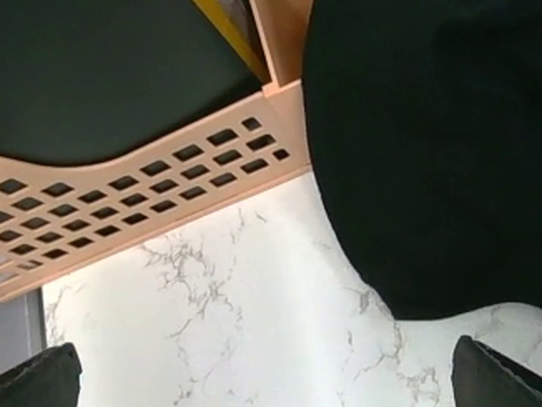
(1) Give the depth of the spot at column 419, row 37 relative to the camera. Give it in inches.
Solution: approx. 11.9 inches
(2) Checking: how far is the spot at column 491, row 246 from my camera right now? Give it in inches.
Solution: approx. 12.8 inches
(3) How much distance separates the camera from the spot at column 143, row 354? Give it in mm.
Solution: approx. 399 millimeters
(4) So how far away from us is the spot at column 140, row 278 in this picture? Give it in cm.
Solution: approx. 41.8 centimeters
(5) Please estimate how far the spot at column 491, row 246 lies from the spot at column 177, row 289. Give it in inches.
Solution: approx. 7.5 inches
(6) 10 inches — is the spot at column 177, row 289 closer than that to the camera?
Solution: no
